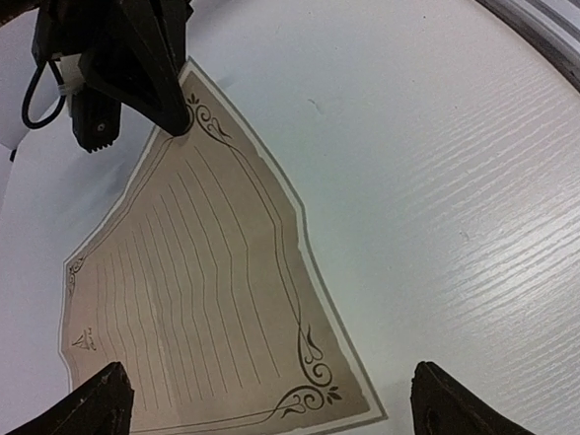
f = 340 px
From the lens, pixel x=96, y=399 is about 7cm away.
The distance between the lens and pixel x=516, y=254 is 13cm.
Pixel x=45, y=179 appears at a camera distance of 38cm.
